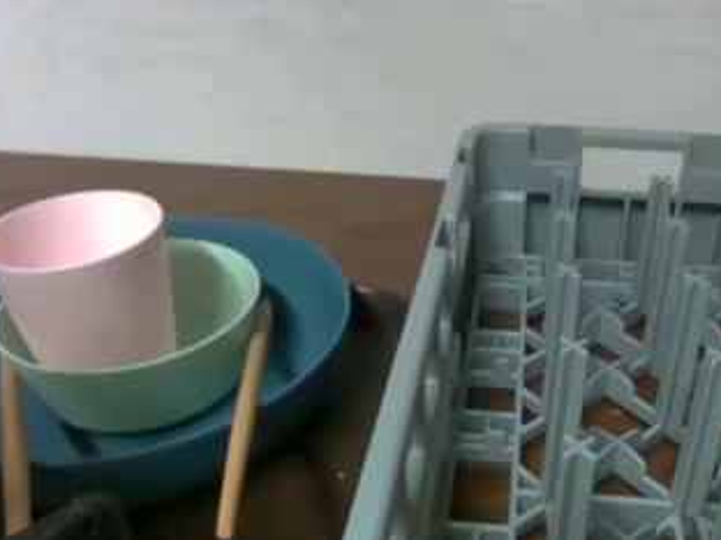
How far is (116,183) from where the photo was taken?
633 mm

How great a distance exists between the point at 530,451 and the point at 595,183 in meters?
0.318

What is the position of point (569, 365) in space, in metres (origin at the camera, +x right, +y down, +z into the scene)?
(0.075, 0.035, 0.262)

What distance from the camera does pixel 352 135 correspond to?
622 millimetres

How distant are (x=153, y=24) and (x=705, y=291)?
0.482m

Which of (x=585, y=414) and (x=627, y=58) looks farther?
(x=627, y=58)

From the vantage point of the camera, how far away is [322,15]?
0.581 meters

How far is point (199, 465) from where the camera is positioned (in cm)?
31.0

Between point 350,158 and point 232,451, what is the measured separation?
37.2cm

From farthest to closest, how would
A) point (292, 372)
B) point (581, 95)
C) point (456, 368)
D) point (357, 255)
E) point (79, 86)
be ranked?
point (79, 86)
point (581, 95)
point (357, 255)
point (292, 372)
point (456, 368)

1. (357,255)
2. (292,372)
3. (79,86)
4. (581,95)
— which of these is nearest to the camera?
(292,372)

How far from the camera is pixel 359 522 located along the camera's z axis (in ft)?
0.609

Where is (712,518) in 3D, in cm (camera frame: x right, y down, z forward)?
(13.8, 9.8, 27.5)

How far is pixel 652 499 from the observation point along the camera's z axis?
0.291 meters

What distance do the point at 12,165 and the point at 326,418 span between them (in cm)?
43.3

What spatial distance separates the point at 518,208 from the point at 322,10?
0.235m

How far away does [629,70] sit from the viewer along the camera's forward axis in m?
0.551

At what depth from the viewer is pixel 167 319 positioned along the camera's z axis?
0.362 metres

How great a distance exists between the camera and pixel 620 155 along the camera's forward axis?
1.875ft

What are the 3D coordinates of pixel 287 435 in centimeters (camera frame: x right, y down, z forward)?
(-3.1, 7.5, 34.6)

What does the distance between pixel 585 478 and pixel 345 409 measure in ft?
0.575

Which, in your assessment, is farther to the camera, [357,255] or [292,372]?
[357,255]

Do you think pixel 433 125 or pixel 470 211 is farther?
pixel 433 125
